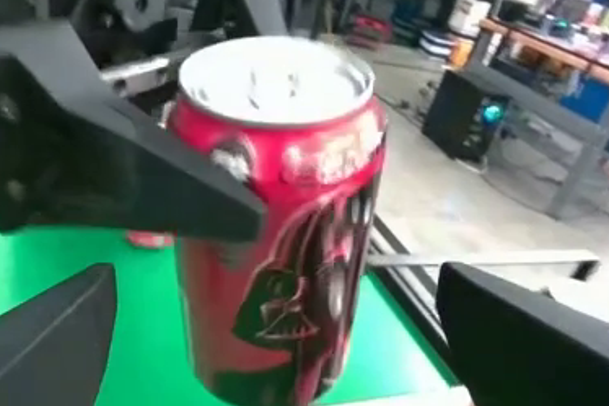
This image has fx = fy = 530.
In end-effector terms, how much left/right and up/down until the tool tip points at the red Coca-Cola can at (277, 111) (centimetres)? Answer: 0.1 left, then 3.0 up
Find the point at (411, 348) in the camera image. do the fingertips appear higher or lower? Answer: higher
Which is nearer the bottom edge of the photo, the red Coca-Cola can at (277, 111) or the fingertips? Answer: the fingertips
